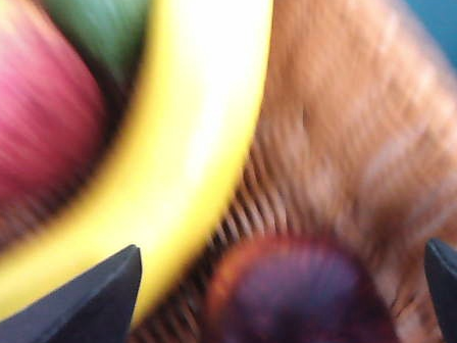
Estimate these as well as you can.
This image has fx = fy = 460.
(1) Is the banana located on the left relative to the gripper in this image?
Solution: yes
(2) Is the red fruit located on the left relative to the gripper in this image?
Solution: yes
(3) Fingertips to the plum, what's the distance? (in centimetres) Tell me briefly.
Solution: approx 1.8 centimeters
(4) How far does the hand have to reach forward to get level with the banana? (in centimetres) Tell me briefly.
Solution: 4.2 centimeters from the fingertips.
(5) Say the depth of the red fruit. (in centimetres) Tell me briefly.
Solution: About 14.3 centimeters from the camera.
